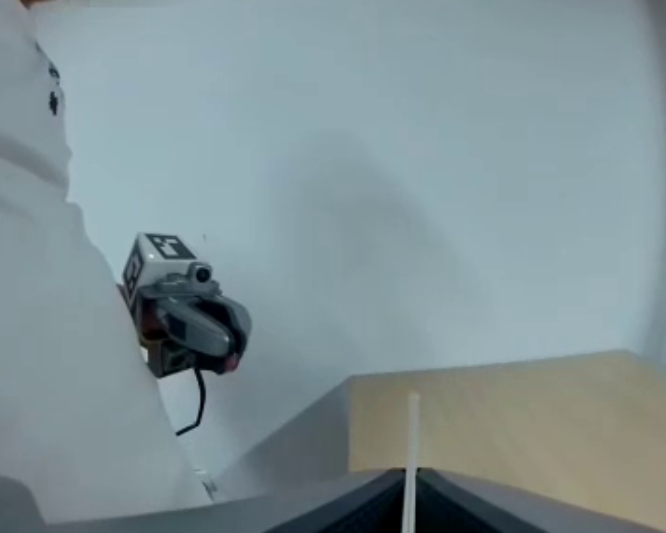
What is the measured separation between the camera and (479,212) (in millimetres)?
671

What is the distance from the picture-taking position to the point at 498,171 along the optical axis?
2.165ft

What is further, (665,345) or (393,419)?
(665,345)

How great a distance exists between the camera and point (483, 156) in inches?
26.05

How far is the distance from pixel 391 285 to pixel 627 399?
67.2 centimetres

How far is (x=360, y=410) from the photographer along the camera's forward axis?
56.1 cm

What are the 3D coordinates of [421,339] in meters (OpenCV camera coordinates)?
(0.232, 0.191, 0.705)

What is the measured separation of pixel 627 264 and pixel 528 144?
532 millimetres

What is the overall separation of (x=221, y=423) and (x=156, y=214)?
24.25 inches

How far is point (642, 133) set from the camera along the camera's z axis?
1.935 feet

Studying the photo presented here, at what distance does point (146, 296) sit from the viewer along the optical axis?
32.9 cm

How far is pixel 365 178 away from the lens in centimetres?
69.7

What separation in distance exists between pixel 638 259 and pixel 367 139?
3.133 ft

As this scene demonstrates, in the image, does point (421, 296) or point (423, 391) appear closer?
point (423, 391)

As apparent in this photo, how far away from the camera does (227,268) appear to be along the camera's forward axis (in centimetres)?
74.4

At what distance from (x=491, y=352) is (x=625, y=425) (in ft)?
1.332

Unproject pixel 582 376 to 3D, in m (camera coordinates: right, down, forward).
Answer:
(0.662, 0.273, 0.524)

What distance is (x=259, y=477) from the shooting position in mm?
785

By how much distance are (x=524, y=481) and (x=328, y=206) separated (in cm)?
69.7

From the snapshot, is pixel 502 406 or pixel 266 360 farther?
pixel 266 360

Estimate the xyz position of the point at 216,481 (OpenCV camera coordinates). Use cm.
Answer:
(-44.9, 69.8, 80.3)
